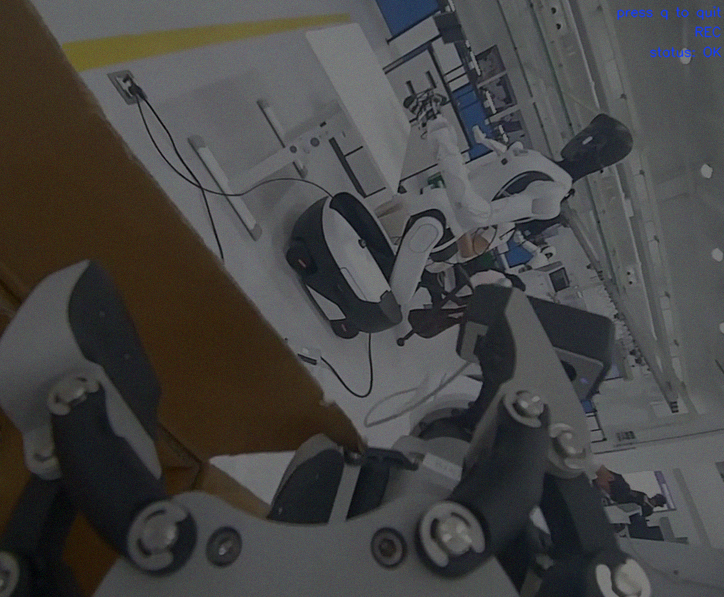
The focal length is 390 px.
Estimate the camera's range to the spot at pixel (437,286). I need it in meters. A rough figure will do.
I'd say 2.6 meters.
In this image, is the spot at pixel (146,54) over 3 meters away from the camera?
no
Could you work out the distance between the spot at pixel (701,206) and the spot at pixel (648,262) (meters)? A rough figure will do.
I get 1.1 meters.
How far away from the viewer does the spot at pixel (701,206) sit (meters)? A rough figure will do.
It's about 6.3 meters away.
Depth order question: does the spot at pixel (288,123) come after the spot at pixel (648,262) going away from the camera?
no
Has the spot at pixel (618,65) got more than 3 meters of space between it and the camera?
yes
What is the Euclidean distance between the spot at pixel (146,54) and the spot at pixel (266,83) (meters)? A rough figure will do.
The distance is about 0.9 meters.
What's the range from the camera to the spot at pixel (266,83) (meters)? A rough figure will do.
2.2 meters from the camera.
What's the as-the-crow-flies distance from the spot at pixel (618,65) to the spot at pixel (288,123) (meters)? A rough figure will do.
Roughly 5.7 meters.
